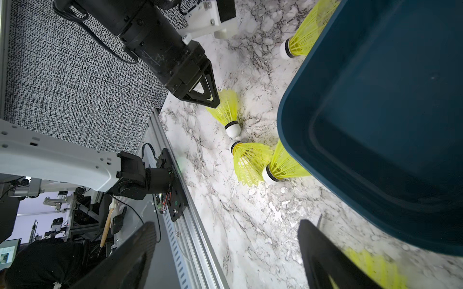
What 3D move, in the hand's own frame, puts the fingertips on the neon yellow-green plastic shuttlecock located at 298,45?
Right: 9.3 centimetres, up: 9.7 centimetres and forward: 17.9 centimetres.

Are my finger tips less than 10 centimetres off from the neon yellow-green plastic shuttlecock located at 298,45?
No.

